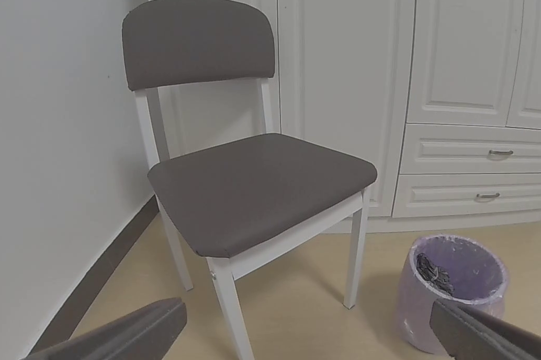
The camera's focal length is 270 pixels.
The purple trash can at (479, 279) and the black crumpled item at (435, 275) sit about 13.1 centimetres from each other.
